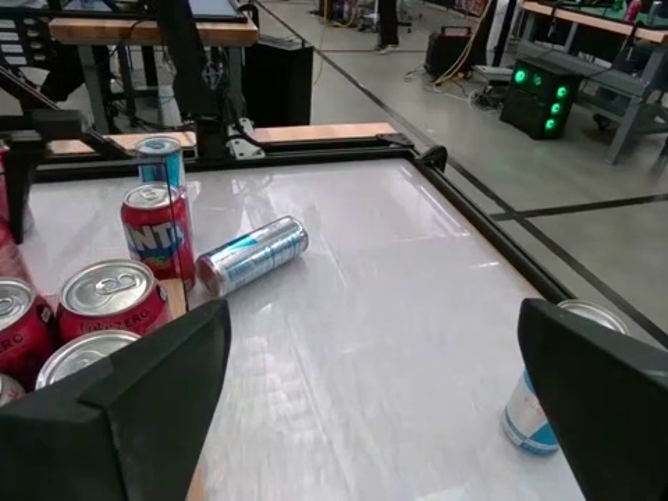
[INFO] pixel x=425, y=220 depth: 70cm
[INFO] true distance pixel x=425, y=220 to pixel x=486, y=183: 245cm
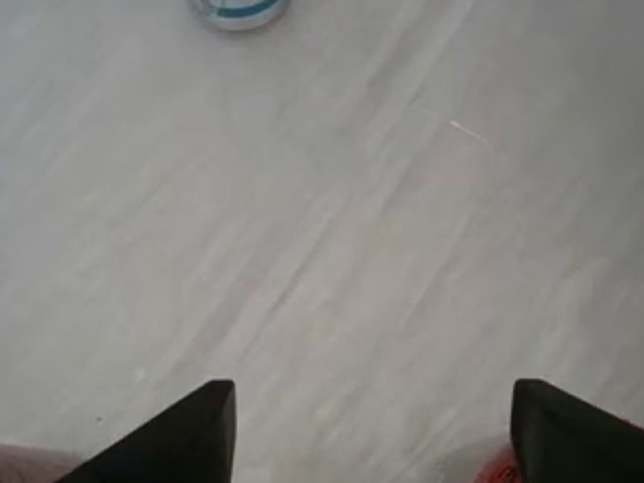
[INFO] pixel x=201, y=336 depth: 28cm
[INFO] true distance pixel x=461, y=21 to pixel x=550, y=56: 5cm
